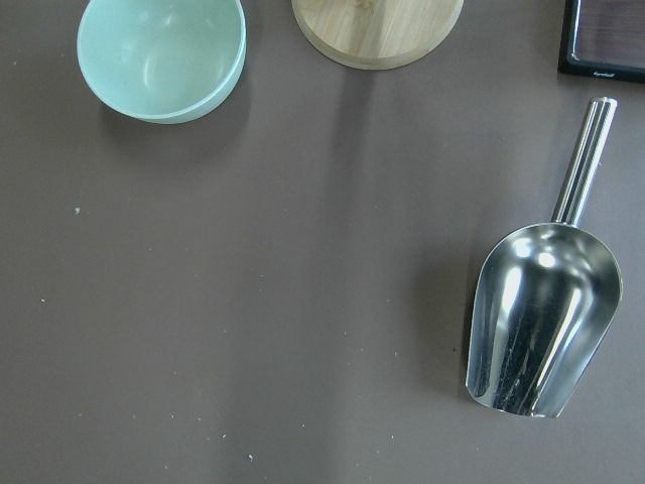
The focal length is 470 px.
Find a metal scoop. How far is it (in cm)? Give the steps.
Location: (540, 313)
Edge pixels: (507, 235), (621, 282)
Apparent size = sqrt((621 - 507)^2 + (282 - 235)^2) = 123 px
Real size: about 8.3 cm
Depth = focal length * real size / apparent size = 470 * 8.3 / 123 = 31.7 cm
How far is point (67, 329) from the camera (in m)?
0.40
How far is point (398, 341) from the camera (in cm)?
37.3
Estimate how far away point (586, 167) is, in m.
0.33
